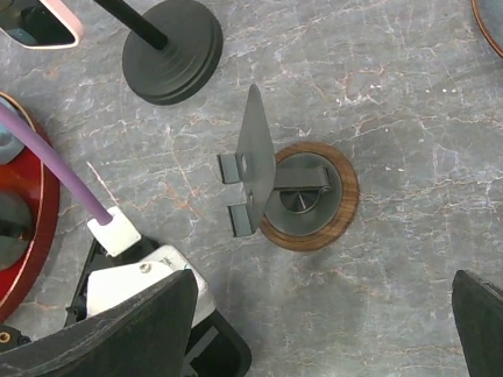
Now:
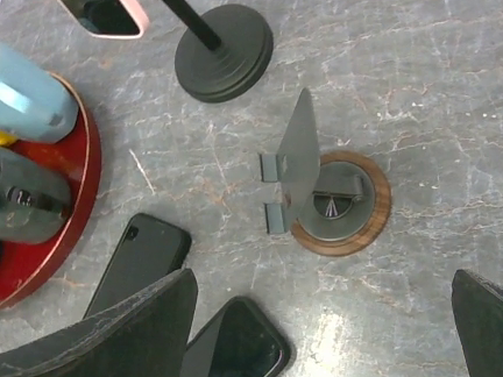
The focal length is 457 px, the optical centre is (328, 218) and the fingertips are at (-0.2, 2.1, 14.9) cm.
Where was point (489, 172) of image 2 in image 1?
[454, 149]
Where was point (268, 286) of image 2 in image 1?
[244, 288]
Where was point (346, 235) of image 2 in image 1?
[317, 228]
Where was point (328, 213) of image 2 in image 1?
[297, 207]
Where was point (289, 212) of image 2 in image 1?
[253, 212]
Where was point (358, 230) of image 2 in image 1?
[328, 222]
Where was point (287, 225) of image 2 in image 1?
[254, 225]
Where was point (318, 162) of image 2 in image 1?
[273, 159]
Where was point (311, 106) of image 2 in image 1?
[261, 102]
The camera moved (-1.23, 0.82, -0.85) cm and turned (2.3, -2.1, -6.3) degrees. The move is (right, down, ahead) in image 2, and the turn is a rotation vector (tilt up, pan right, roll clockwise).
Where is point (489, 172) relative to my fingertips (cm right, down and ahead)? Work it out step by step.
Match in image 1: (454, 149)
Lens distortion: small
Corrected for the turn = (454, 149) rotated by (-2.3, 2.1, 6.3) degrees = (477, 182)
Parallax in x = 477 - 489 = -12 px
Pixels from centre = 477 - 328 = 149 px
Depth = (focal length · move right - pixels from centre · move ahead) / parallax = (457 · (-1.23) - 149 · (-0.85)) / (-12) = (-562.11 - (-126.65)) / (-12) = -435.46 / (-12) = 36.3 cm
Right of the camera = (x - centre x) · depth / focal length = (489 - 328) · 36.3 / 457 = 12.8 cm
Down from the camera = (y - centre y) · depth / focal length = (172 - 218) · 36.3 / 457 = -3.7 cm
Offset = (right, down, depth) - fingertips = (12.8, -3.7, 36.3) - (-0.2, 2.1, 14.9) = (13.0, -5.8, 21.4) cm
Would the fingertips close on that exact spot? no
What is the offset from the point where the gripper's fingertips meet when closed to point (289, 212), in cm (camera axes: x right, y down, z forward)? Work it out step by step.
Match in image 1: (253, 212)
Lens distortion: small
Corrected for the turn = (253, 212) rotated by (-2.3, 2.1, 6.3) degrees = (270, 223)
Parallax in x = 270 - 289 = -19 px
Pixels from centre = 270 - 328 = -58 px
Depth = (focal length · move right - pixels from centre · move ahead) / parallax = (457 · (-1.23) - (-58) · (-0.85)) / (-19) = (-562.11 - 49.3) / (-19) = -611.41 / (-19) = 32.2 cm
Right of the camera = (x - centre x) · depth / focal length = (289 - 328) · 32.2 / 457 = -2.7 cm
Down from the camera = (y - centre y) · depth / focal length = (212 - 218) · 32.2 / 457 = -0.4 cm
Offset = (right, down, depth) - fingertips = (-2.7, -0.4, 32.2) - (-0.2, 2.1, 14.9) = (-2.5, -2.5, 17.3) cm
Would the fingertips close on that exact spot? no
